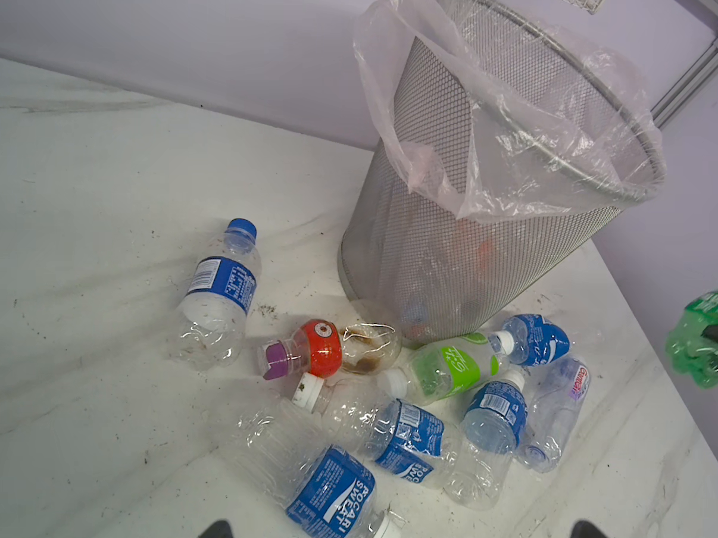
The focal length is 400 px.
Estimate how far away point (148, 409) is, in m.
0.342
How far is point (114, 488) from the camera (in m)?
0.304
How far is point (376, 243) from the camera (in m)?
0.425
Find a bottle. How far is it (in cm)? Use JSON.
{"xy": [224, 284], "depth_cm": 36.6}
